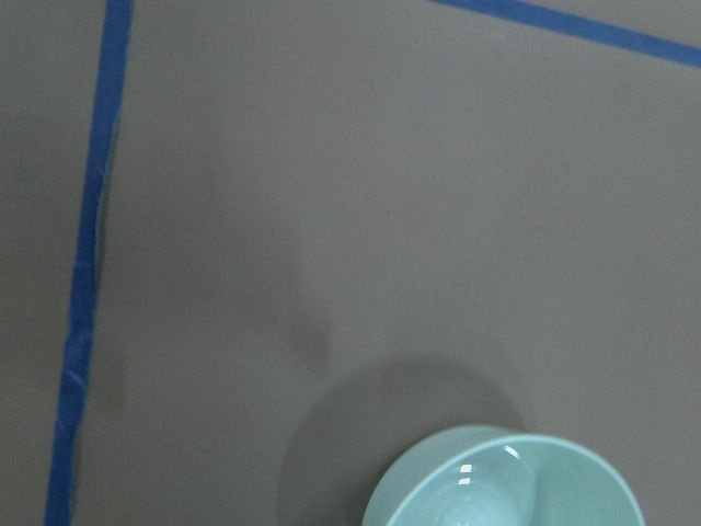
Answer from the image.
Query: Give the 3D distance separating the spot at pixel (x=77, y=403) and the spot at pixel (x=556, y=283). Measure in cm. Digits only.
Result: 21.7
Query: What's the distance to the spot at pixel (x=461, y=49) from the camera position? Measure in cm. Digits only.
Result: 23.1
Query: Work out how far the spot at pixel (x=77, y=403) is from the camera's viewpoint. Measure in cm. Digits only.
Result: 20.1
Query: Quick one: depth of the spot at pixel (x=556, y=283)? Measure in cm. Digits only.
Result: 24.6
